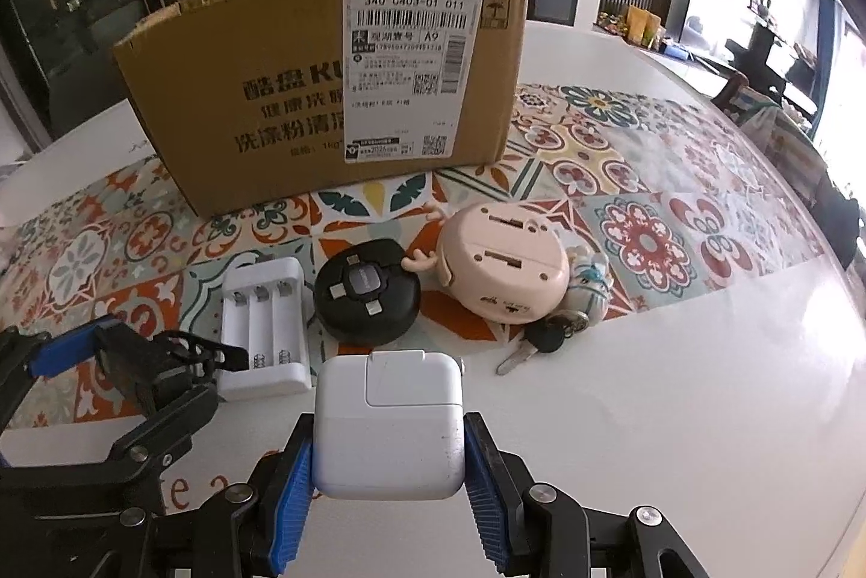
Is the white battery charger @ (264, 328)'s pixel column index in the image higher than the white shipping label @ (409, 69)'s? -> no
If the white shipping label @ (409, 69) tows the white battery charger @ (264, 328) behind it, which way is the pair heading in the image, left or right? -> right
If you read the image row by row starting at the bottom edge, which of the white battery charger @ (264, 328) or the white power adapter @ (391, 431) comes up first? -> the white power adapter
